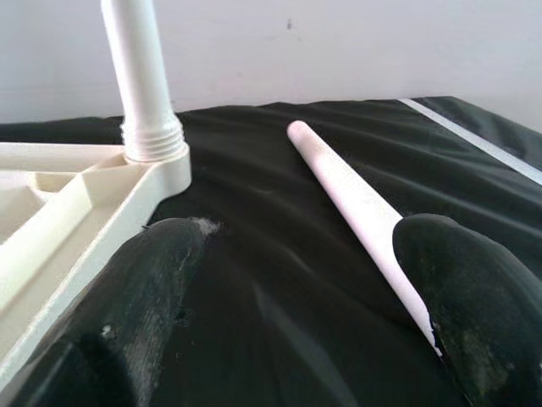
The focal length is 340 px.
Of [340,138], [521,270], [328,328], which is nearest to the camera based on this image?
[521,270]

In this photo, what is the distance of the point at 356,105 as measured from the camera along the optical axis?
533 millimetres

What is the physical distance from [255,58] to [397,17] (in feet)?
0.721

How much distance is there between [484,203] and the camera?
1.014 ft

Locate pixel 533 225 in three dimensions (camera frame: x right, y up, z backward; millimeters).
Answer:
(216, -22, -280)

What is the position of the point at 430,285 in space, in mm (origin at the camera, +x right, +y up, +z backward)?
(38, -21, -82)

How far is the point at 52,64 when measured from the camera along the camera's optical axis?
0.445 metres

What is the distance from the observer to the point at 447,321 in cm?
7.3

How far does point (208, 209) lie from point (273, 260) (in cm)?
8.8

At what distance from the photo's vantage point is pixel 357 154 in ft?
1.321

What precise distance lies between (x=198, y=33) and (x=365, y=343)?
0.439 meters

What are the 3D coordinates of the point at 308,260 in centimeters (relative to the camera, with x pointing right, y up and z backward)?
(2.7, -4.4, -24.3)

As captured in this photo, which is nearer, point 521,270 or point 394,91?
point 521,270

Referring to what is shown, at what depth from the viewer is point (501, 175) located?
0.352 metres

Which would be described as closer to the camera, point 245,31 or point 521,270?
point 521,270

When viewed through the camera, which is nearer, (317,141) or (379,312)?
(379,312)

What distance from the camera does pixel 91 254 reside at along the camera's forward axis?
6.92 inches

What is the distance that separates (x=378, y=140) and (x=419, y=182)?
9.8cm

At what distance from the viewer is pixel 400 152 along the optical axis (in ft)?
1.301

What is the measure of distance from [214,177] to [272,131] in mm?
138

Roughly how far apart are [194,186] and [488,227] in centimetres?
26.1

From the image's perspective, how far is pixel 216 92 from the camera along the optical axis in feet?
1.656

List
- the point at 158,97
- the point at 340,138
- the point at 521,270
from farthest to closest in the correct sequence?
the point at 340,138, the point at 158,97, the point at 521,270
